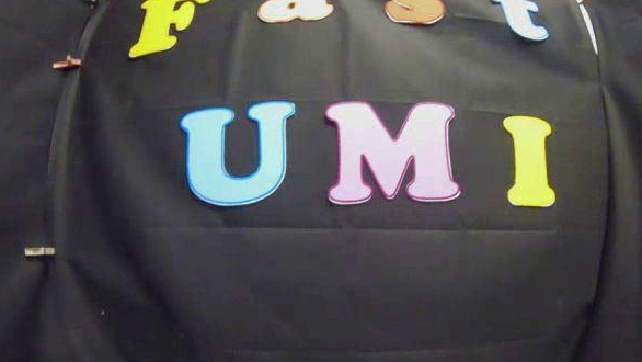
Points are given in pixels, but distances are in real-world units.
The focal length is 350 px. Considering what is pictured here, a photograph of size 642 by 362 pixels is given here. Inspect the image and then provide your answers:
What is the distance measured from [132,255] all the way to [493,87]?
4.044 feet

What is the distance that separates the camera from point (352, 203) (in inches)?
36.91

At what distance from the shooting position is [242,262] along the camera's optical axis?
937 millimetres

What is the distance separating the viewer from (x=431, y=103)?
37.58 inches

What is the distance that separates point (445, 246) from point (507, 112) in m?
0.496

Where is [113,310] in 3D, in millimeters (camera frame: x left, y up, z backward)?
(698, -449, -933)

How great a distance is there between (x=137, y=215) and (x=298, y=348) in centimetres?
65.7

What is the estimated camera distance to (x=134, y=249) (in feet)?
3.099

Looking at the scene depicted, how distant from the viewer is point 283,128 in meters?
0.973

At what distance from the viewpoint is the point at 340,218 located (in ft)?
3.067

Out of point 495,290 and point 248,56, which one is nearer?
point 495,290

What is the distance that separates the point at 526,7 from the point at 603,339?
1348 mm

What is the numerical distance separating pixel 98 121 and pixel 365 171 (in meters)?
0.892

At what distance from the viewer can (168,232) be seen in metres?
0.946

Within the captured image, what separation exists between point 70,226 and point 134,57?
0.670m

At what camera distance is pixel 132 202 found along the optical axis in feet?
3.135

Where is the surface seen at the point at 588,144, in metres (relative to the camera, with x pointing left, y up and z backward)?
(-0.831, 0.172, -0.875)

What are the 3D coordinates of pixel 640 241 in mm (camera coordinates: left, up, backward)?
(-919, -158, -690)

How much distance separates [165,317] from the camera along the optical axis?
93.8 cm
